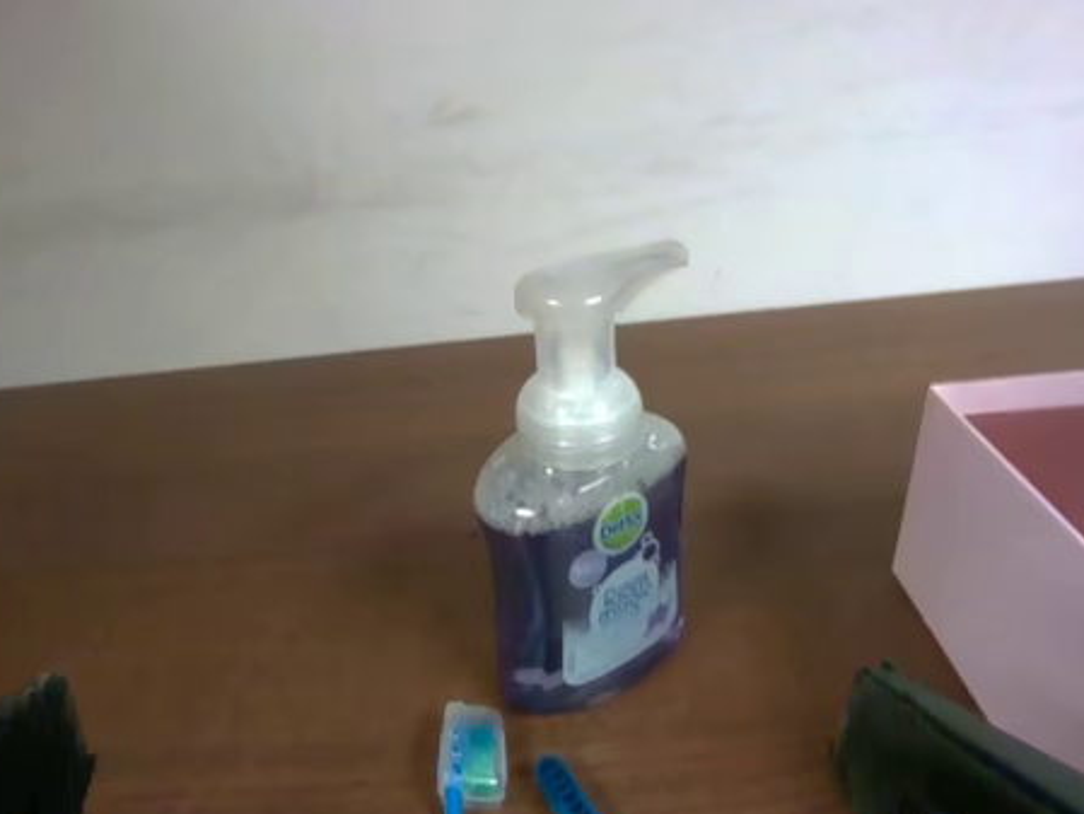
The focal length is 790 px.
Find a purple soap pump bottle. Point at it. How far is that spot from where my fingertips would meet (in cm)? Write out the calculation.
Where the fingertips would meet: at (459, 714), depth ≈ 9.5 cm
Purple soap pump bottle: at (580, 479), depth ≈ 25.4 cm
Ahead = object depth - fingertip depth = 25.4 - 9.5 = 15.9 cm
Right of the fingertips ≈ 3.8 cm
Down from the fingertips ≈ -2.0 cm
Total distance = √(ahead² + right² + down²) = √(15.9² + 3.8² + (-2.0)²) = 16.5 cm
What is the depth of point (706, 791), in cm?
26.7
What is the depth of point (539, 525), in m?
0.254
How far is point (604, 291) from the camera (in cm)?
23.5
